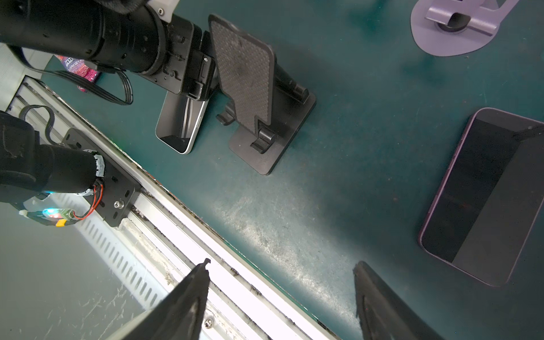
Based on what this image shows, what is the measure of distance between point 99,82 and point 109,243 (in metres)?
0.273

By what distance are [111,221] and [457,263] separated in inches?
17.07

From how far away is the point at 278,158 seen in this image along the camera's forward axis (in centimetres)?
24.2

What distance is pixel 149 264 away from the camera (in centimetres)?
28.0

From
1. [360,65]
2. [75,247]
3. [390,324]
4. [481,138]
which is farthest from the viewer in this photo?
[75,247]

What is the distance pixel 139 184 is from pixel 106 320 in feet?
0.590

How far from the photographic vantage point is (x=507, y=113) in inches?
6.71

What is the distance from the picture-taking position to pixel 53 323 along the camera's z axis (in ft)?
1.046

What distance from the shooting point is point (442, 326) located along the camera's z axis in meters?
0.175

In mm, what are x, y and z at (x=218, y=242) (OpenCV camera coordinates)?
(-69, 89, 259)

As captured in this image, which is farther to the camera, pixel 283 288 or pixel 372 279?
pixel 283 288

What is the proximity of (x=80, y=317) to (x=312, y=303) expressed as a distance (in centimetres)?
34.3

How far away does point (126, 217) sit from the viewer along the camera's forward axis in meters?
0.305

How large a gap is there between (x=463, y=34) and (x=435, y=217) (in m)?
0.192

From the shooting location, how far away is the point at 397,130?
0.677ft

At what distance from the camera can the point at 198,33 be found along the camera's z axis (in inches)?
7.31

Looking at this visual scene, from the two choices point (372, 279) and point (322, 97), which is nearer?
point (372, 279)

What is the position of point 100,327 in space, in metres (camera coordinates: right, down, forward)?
(-0.240, 0.206, 0.290)

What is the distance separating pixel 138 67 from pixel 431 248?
1.055 feet

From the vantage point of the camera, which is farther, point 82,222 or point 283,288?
point 82,222

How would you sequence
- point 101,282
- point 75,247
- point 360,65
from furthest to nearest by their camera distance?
point 75,247
point 101,282
point 360,65

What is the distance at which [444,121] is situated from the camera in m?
0.193

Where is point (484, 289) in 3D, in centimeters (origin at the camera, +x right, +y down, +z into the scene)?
(19.5, 10.3, 16.8)
